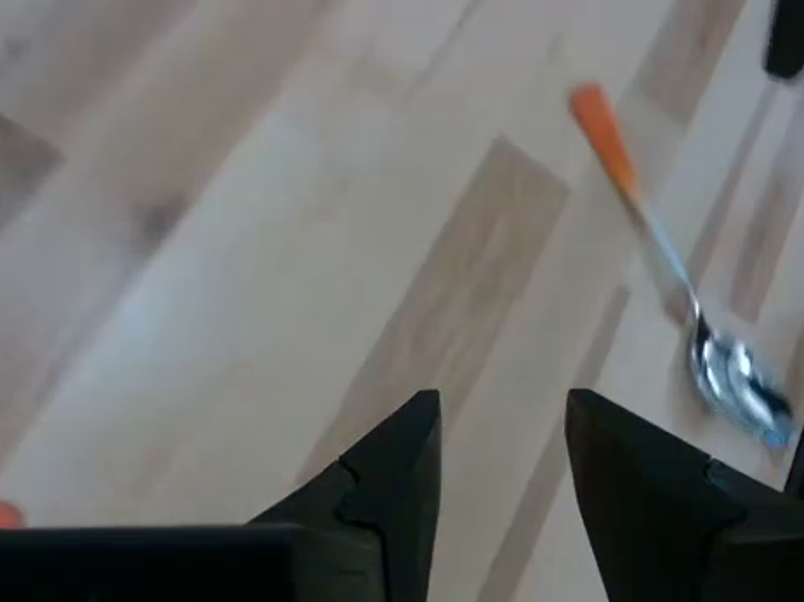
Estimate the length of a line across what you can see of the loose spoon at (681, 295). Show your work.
Actual span ≈ 19.9 cm
Opposite edges: (568, 103), (772, 448)
Apparent span = √((772 − 568)² + (448 − 103)²) = 401 px
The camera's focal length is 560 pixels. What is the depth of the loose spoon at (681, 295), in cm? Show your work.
Depth = focal length × actual span / apparent span = 560 × 19.9 / 401 = 27.8 cm
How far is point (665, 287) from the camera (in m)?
0.291
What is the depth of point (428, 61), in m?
0.257
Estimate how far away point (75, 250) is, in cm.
19.9
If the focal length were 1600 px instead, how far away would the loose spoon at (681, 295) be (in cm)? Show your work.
Depth = focal length × actual span / apparent span = 1600 × 19.9 / 401 = 79.4 cm
